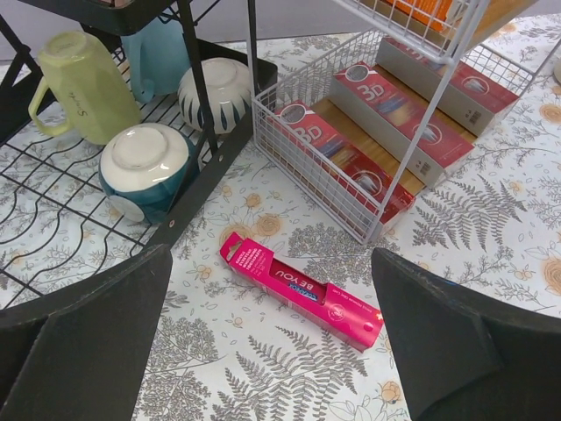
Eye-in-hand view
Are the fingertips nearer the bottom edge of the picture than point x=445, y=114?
Yes.
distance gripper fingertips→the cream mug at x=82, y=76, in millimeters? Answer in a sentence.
Measured at the fingertips, my distance to the cream mug at x=82, y=76 is 335 mm.
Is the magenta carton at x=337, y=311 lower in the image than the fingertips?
Yes.
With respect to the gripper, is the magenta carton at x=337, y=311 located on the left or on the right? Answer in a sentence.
The magenta carton at x=337, y=311 lies to the gripper's right.
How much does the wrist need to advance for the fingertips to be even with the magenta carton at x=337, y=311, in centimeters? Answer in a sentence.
Along the tool axis, the magenta carton at x=337, y=311 sits beyond the tool tip by 5.4 cm.
